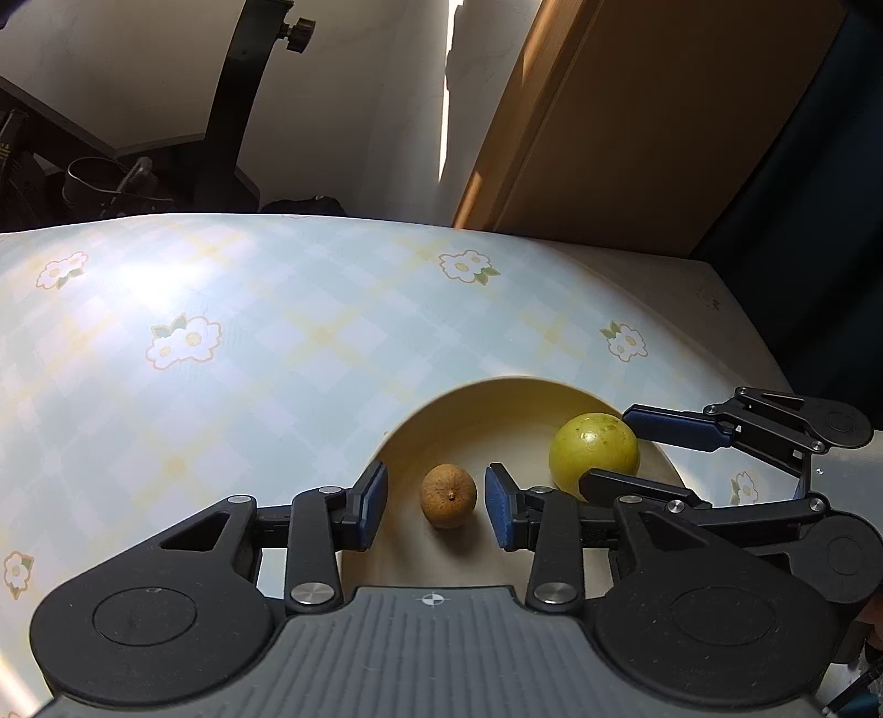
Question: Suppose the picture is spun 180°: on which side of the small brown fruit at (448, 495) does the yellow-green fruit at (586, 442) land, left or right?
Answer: left

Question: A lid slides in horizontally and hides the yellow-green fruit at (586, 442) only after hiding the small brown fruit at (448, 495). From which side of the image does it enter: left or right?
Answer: left

